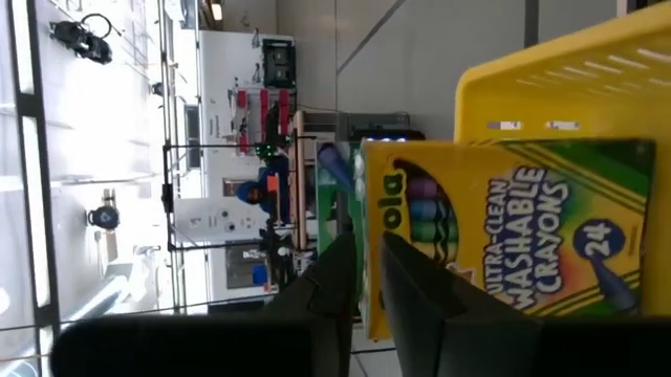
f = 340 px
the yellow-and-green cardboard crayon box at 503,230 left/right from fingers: Right by 2.0 inches.
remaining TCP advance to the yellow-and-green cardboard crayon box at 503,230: 0.5 inches.
